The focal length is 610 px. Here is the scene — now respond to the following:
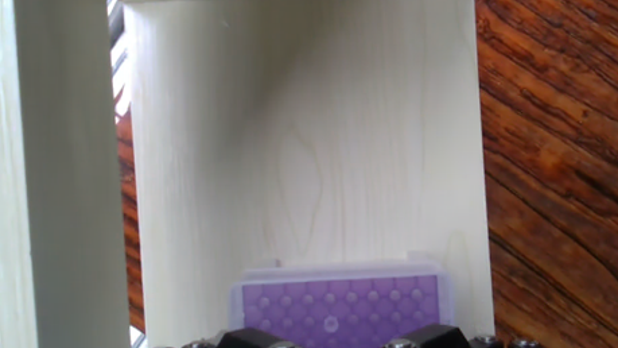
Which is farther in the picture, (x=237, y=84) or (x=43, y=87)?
(x=237, y=84)

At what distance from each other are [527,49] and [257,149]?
13.47 inches

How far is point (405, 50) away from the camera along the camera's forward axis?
0.941 ft

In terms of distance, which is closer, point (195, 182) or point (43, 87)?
point (43, 87)

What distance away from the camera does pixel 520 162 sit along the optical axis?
1.770ft

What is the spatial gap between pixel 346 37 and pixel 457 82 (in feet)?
0.19

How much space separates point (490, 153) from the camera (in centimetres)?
54.2

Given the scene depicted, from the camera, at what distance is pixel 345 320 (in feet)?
0.61

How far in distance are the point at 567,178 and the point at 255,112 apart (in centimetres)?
35.7

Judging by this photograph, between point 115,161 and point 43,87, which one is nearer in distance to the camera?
point 43,87

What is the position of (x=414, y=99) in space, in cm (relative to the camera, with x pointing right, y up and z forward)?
(5.0, 3.6, 28.7)

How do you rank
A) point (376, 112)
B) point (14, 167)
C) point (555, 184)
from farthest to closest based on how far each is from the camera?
point (555, 184)
point (376, 112)
point (14, 167)

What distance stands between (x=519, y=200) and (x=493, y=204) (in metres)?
0.02

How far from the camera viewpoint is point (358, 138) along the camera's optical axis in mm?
290

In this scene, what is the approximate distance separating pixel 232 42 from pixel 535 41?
1.132 ft

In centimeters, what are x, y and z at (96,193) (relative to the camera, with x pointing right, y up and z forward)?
(-7.9, -0.7, 23.5)

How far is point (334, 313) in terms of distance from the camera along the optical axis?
18.5 cm

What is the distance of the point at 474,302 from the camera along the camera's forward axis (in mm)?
289

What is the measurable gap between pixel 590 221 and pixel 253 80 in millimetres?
381

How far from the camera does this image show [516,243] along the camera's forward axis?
1.779 ft

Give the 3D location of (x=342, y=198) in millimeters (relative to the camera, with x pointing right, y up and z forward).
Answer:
(16, -12, 292)

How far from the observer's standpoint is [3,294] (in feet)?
0.62

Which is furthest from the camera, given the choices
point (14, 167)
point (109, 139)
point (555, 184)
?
point (555, 184)
